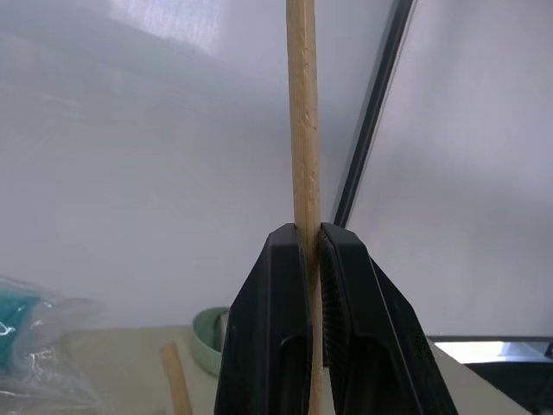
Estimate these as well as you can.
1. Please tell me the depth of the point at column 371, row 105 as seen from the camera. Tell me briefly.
Looks like 0.895 meters.
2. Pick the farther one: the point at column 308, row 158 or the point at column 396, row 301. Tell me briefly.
The point at column 308, row 158 is more distant.
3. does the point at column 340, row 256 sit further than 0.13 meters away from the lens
nope
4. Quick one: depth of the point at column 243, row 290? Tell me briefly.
Roughly 0.071 meters.
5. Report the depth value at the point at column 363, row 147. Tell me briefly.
Roughly 0.919 meters.
